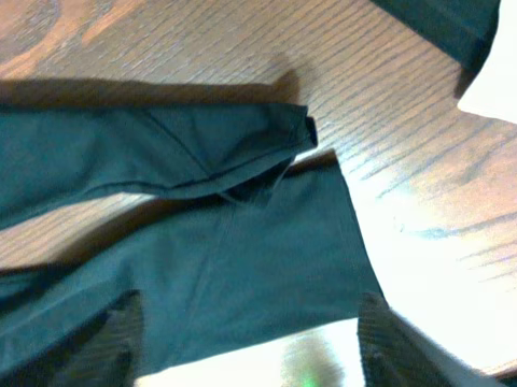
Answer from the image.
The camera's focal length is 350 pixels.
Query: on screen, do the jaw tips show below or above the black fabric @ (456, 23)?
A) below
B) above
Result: A
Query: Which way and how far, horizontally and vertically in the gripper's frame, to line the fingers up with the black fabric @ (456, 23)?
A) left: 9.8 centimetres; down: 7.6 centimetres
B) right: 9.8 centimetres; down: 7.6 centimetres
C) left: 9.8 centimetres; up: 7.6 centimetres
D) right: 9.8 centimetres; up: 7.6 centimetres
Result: D
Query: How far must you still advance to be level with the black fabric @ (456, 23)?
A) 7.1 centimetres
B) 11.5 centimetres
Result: B
